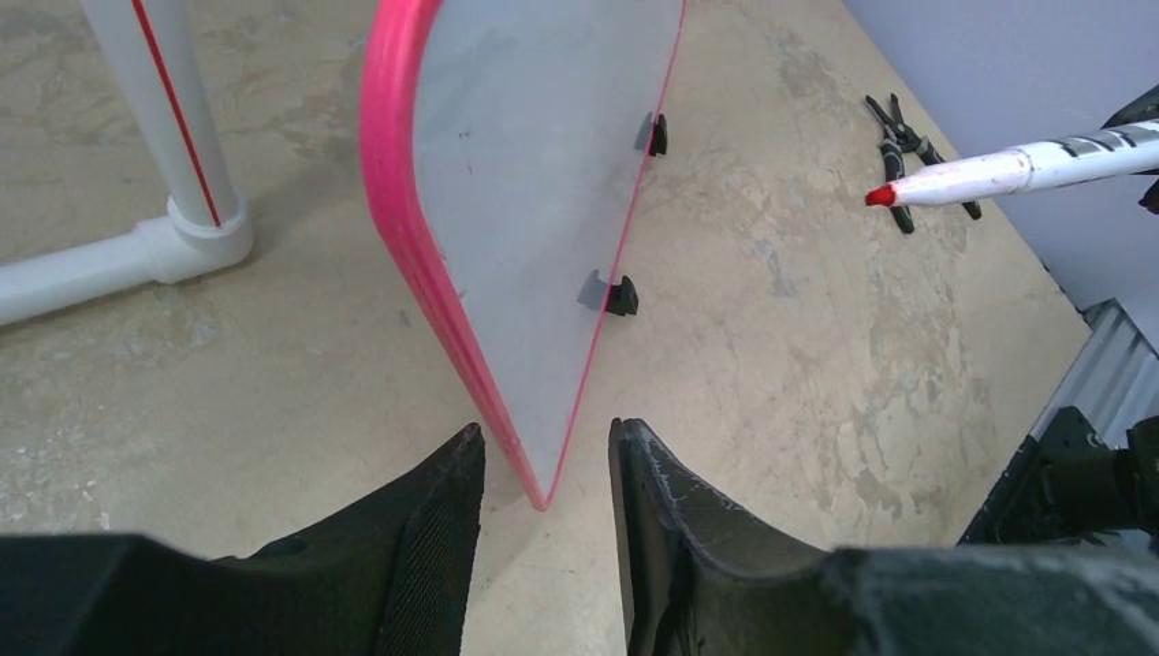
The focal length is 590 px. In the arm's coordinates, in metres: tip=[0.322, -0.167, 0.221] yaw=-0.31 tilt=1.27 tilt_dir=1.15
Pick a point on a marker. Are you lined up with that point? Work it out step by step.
Marker: at (1117, 151)
Where the gripper would land if it went straight down: (444, 516)
Offset right in the picture ≈ 0.086 m
Offset up in the picture ≈ 0.042 m
Picture right, in the arm's axes = (cos(yaw), sin(yaw)) = (cos(-0.31), sin(-0.31)) = (0.952, -0.305)
Picture up, in the arm's axes = (-sin(yaw), cos(yaw)) = (0.305, 0.952)
Move = offset right * picture right + offset up * picture up = 0.086 * (0.952, -0.305) + 0.042 * (0.305, 0.952) = (0.095, 0.014) m
New position = tip + move = (0.322, -0.167) + (0.095, 0.014) = (0.417, -0.153) m
Distance to move = sqrt(0.095^2 + 0.014^2) = 0.096 m
Lined up (within 0.02 m)? 0.096 >= 0.02, so no
